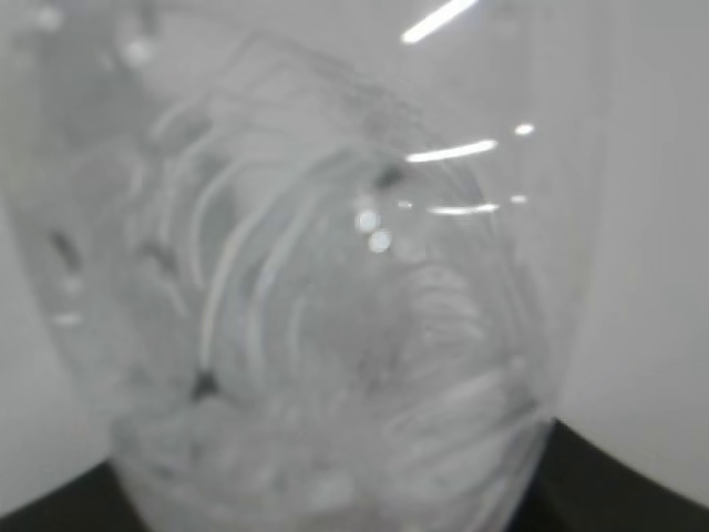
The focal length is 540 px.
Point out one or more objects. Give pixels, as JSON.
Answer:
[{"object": "clear water bottle", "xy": [332, 287]}]

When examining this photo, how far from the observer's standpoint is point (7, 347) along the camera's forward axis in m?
0.275
